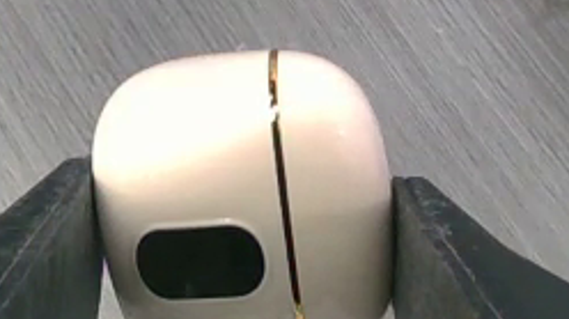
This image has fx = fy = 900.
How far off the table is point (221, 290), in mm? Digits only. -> 226
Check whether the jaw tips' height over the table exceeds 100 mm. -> yes
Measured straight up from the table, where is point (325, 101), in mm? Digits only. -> 239
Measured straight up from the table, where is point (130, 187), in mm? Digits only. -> 232
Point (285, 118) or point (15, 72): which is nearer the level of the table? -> point (15, 72)
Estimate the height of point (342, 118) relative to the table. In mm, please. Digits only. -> 238
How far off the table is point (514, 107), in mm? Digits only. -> 0
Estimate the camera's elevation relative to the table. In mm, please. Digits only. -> 359
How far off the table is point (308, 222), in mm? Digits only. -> 233
